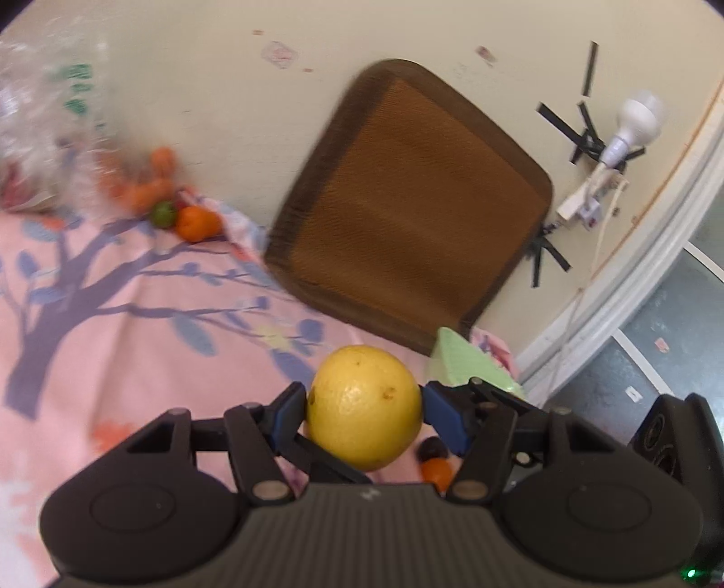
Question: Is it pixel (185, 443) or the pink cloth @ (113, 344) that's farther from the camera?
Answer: the pink cloth @ (113, 344)

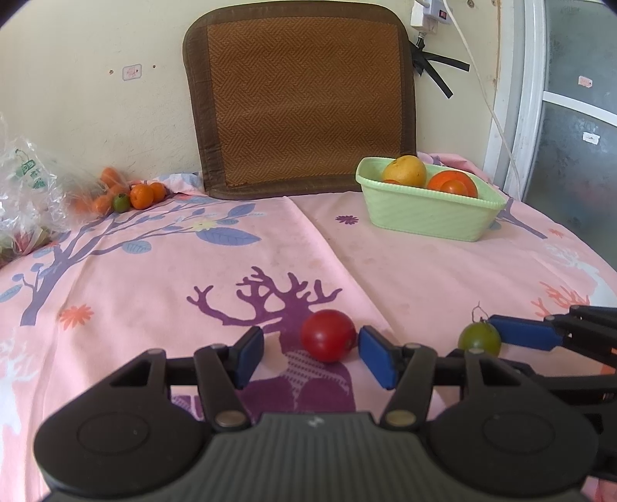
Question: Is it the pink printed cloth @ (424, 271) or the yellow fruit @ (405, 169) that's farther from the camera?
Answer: the yellow fruit

